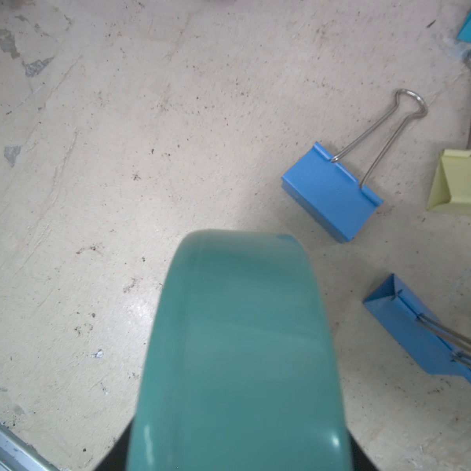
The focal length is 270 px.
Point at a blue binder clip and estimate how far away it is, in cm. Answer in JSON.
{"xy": [329, 192], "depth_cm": 15.3}
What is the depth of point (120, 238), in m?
0.196
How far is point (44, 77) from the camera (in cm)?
21.9
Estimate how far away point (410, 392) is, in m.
0.156
